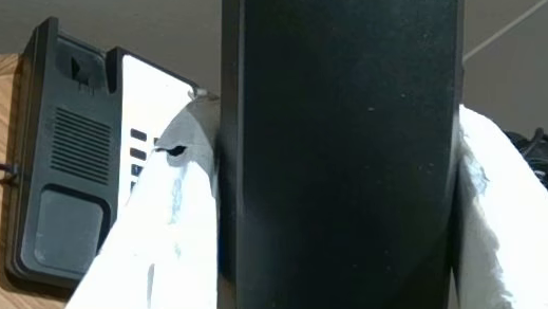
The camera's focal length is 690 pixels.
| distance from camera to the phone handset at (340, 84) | 9.5cm |
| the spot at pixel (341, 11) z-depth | 9.3cm |
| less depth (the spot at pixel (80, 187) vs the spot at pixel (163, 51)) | the spot at pixel (80, 187) |
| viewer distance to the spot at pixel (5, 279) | 46.3cm |
